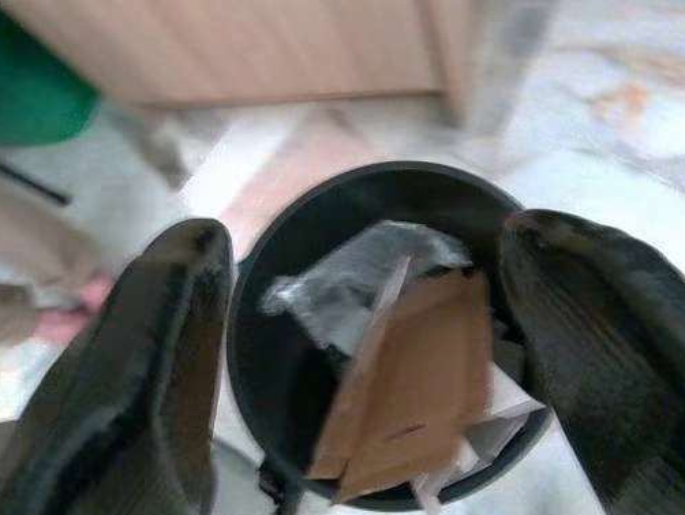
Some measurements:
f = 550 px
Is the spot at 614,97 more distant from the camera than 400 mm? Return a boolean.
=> true
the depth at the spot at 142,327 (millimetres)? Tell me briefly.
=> 62 mm, roughly.
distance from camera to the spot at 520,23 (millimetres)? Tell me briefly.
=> It's about 842 mm away.
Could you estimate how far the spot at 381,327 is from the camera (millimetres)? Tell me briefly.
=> It's 503 mm away.
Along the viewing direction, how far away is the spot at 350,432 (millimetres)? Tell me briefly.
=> 413 mm.
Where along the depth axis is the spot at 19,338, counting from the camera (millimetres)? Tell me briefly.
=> That's 778 mm.
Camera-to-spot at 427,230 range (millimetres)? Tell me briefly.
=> It's 548 mm away.
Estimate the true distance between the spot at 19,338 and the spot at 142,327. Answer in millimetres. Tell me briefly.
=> My estimate is 849 mm.
